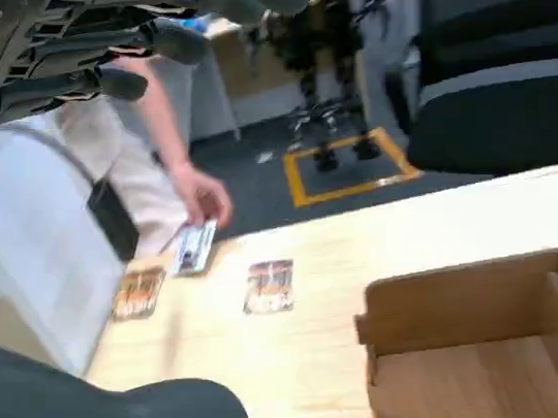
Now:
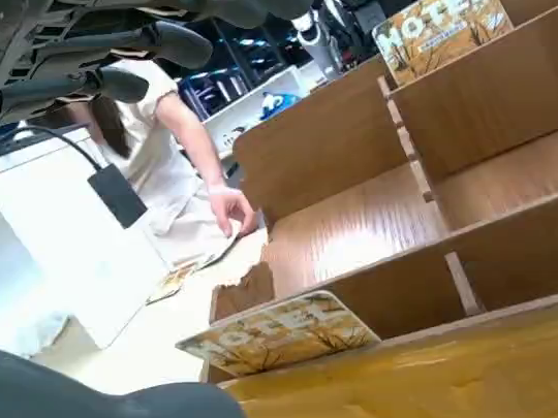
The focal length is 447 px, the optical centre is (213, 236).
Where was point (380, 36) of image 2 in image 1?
out of view
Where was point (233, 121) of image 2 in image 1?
hidden
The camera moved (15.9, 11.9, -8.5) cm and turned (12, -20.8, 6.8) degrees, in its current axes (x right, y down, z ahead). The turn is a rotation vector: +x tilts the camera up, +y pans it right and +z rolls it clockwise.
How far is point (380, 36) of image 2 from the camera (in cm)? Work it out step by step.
Same point in image 1: out of view, so can't triangulate
Estimated depth ≈ 22.3 cm
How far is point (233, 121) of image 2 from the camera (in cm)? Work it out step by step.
Same point in image 1: hidden, so can't triangulate
Estimated depth ≈ 342.9 cm
